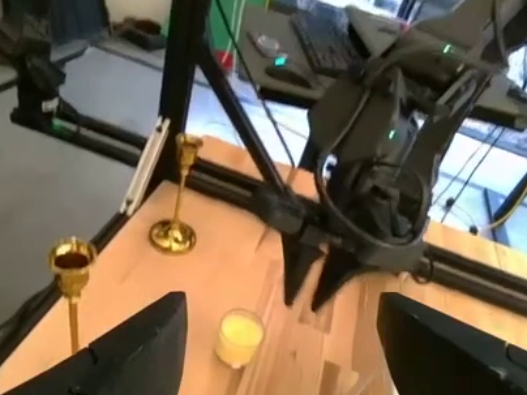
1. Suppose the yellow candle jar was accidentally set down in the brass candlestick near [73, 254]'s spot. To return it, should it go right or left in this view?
right
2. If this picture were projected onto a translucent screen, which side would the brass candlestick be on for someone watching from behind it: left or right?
right
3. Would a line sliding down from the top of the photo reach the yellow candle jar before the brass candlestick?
no
